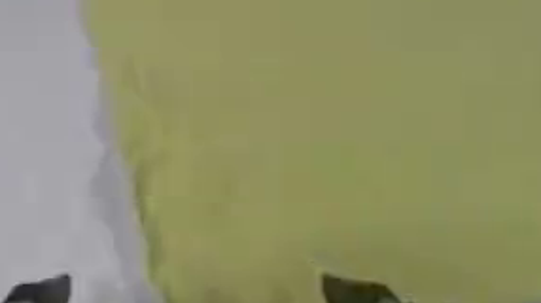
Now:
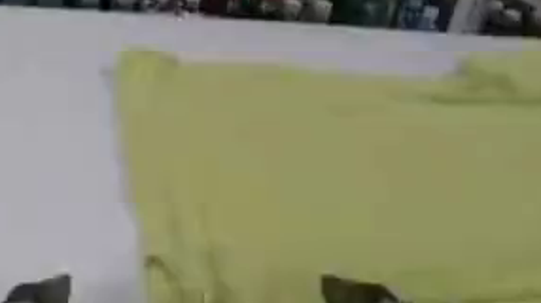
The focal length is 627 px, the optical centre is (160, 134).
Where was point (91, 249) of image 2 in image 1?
[46, 118]
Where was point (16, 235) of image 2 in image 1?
out of view
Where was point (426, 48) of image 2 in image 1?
out of view
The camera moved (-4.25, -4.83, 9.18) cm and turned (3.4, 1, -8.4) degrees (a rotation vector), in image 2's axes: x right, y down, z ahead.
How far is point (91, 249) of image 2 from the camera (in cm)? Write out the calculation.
Match in image 1: (46, 118)
Lens distortion: small
Corrected for the turn = (46, 118) rotated by (-3.4, -1, 8.4) degrees = (36, 138)
Shift in y = 138 - 249 = -111 px
Pixels from centre = 138 - 134 = 4 px
Depth = (focal length * move down - pixels from centre * move ahead) / shift = (627 * (-4.83) - 4 * 9.18) / (-111) = (-3028.41 - 36.72) / (-111) = -3065.13 / (-111) = 27.6 cm
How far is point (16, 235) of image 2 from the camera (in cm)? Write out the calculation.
Match in image 1: out of view, so can't triangulate
Estimated depth: about 28.0 cm
